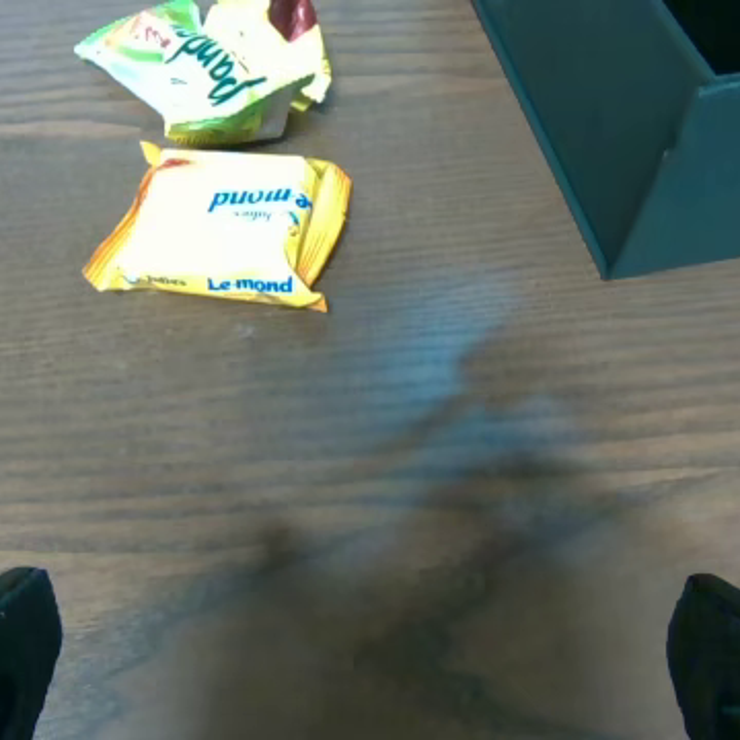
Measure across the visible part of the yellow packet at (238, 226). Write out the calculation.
Actual span ≈ 7.1 cm
Edges: (125, 215), (336, 236)
Span in the image = √((336 - 125)² + (236 - 215)²) = 212 px
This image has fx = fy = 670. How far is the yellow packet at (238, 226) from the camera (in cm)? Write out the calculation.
Distance = focal length · actual span / span in the image = 670 · 7.1 / 212 = 22.4 cm
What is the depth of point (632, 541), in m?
0.185
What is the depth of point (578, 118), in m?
0.231
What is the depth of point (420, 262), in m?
0.238
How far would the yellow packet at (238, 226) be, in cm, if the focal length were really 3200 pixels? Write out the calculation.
Distance = focal length · actual span / span in the image = 3200 · 7.1 / 212 = 107.2 cm
